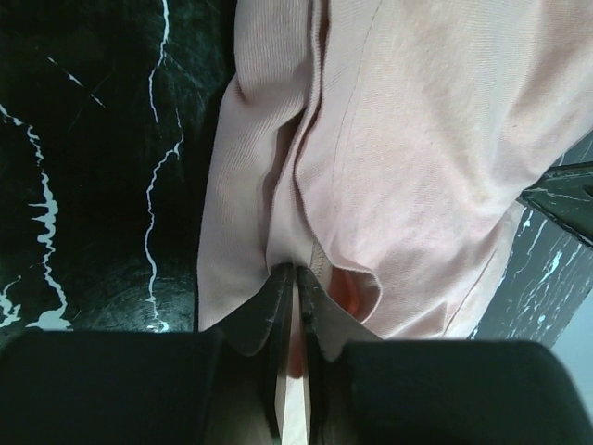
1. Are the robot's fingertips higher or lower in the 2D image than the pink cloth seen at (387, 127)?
Lower.
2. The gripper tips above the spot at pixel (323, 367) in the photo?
Yes.
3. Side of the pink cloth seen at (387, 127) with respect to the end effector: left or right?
Right.
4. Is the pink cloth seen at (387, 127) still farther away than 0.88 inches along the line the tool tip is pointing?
Yes.
